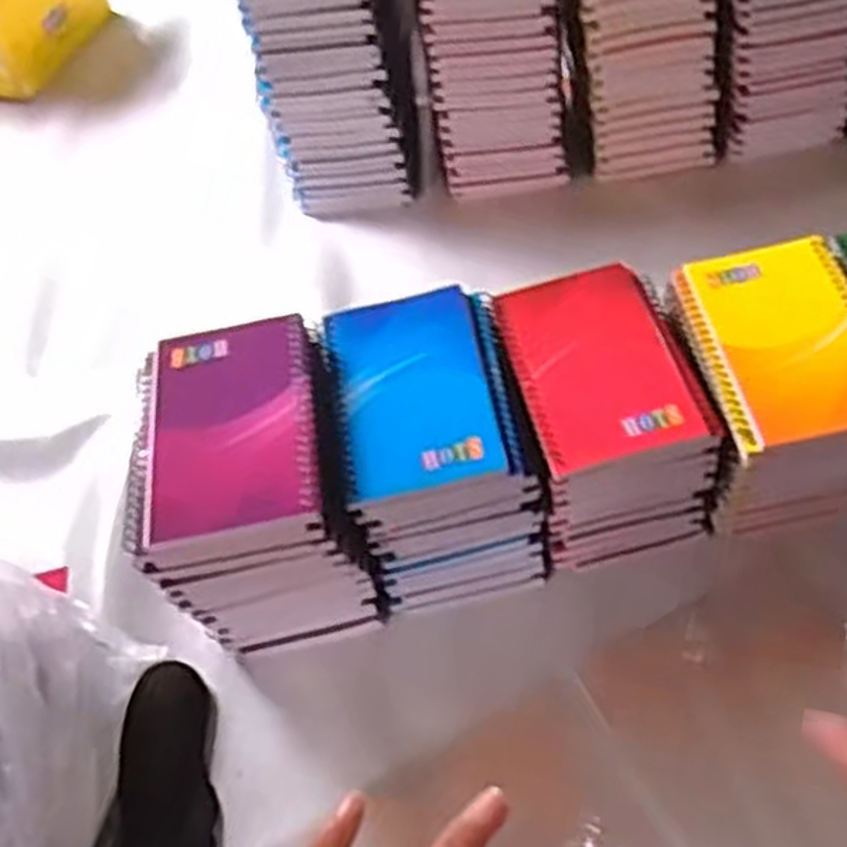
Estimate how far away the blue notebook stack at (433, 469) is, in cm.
57.2
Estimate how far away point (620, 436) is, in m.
0.536
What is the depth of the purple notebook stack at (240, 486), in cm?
55.6
